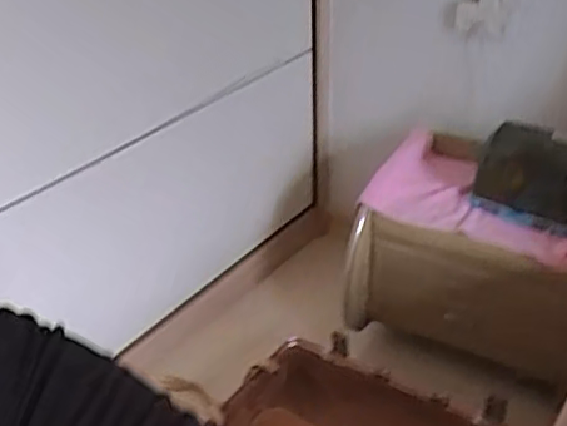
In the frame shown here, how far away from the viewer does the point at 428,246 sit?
1784 millimetres

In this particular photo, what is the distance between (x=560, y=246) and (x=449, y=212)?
34.0 centimetres

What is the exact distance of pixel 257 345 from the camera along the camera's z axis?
213.1cm

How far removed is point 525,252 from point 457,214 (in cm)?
30.5

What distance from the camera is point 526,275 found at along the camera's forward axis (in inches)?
64.40

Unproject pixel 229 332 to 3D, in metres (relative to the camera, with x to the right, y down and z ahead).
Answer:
(-0.161, 0.358, 2.220)

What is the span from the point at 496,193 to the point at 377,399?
56.0cm

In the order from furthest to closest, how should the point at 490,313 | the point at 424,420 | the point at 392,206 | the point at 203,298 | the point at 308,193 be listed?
the point at 308,193 → the point at 203,298 → the point at 392,206 → the point at 490,313 → the point at 424,420

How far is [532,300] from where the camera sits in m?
1.668

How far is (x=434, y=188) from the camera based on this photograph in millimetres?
1910

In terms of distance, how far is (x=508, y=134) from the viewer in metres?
1.675

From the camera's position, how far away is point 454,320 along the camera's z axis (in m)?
1.861

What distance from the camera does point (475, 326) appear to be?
1.825 meters

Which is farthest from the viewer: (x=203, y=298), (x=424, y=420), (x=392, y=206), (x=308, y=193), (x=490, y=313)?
(x=308, y=193)

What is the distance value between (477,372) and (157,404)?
1.610 metres

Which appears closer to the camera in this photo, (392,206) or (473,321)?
(473,321)

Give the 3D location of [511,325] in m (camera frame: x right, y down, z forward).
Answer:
(0.538, 0.265, 1.752)

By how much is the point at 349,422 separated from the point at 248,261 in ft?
3.081

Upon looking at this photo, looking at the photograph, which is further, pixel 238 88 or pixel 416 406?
pixel 238 88

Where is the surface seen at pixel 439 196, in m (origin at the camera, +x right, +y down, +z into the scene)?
(0.406, -0.044, 1.925)

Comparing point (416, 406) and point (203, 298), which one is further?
point (203, 298)

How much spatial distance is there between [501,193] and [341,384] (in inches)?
23.24

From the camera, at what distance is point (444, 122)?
2.407 meters
